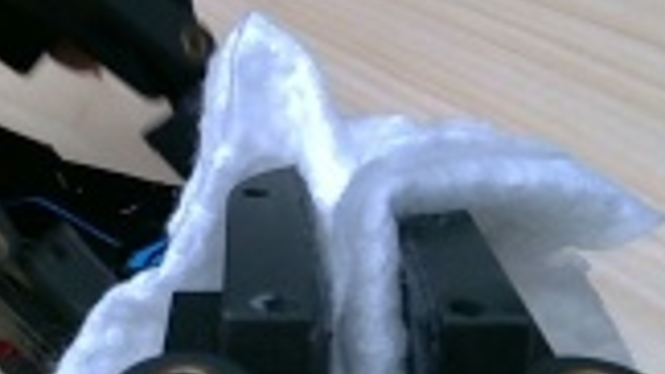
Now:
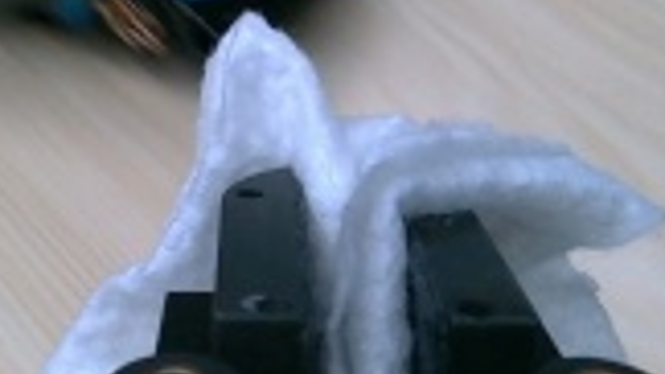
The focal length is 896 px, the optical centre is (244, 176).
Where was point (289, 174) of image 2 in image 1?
moved
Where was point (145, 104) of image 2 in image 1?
out of view
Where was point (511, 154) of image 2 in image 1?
moved
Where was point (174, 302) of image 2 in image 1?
on the gripper
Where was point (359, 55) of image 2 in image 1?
out of view
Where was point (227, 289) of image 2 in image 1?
on the gripper
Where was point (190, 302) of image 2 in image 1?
on the gripper
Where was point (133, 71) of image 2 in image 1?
out of view
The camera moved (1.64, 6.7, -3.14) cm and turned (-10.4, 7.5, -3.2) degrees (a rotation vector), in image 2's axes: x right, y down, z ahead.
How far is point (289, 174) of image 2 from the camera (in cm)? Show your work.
Same point in image 1: it moved, so can't triangulate
Estimated depth ≈ 10.0 cm
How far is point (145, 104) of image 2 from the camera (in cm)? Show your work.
Same point in image 1: out of view, so can't triangulate
Estimated depth ≈ 20.6 cm
